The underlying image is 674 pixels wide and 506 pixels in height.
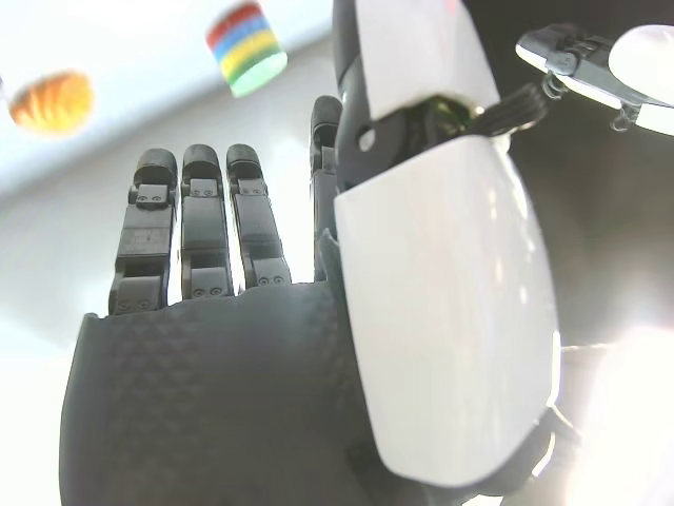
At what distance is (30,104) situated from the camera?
0.471ft

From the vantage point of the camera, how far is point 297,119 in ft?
1.38

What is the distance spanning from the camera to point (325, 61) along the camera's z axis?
451mm

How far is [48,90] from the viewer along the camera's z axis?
0.15m

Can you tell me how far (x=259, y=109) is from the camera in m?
0.41
